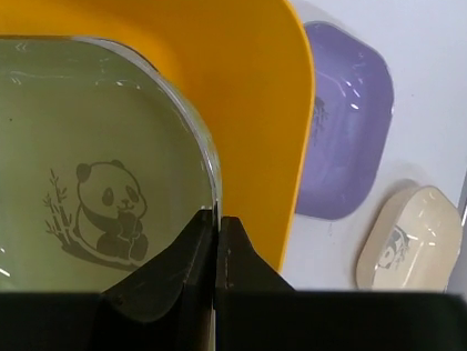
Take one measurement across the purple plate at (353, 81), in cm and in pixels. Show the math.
Physical span ≈ 15.6 cm
Edge pixels: (341, 216), (350, 37)
Apparent span = √((350 − 341)² + (216 − 37)²) = 179 px
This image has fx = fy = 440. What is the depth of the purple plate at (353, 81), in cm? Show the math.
Depth = focal length × physical span ÷ apparent span = 440 × 15.6 ÷ 179 = 38.3 cm
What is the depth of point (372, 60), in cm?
35.9
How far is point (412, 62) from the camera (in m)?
0.441
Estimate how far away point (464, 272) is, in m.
0.620
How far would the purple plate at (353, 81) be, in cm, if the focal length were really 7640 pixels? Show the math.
Depth = focal length × physical span ÷ apparent span = 7640 × 15.6 ÷ 179 = 665.8 cm
